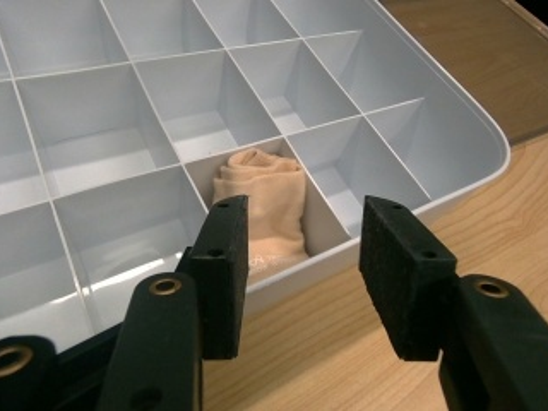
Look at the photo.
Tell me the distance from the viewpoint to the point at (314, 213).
Relative to the camera, the point at (314, 213) sits at a depth of 20.4 cm.

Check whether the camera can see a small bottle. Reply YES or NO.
NO.

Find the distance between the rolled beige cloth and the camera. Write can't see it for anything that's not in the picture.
The distance from the camera to the rolled beige cloth comes out to 19.7 cm.

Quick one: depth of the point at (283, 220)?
From the lens, the point at (283, 220) is about 20.7 cm away.

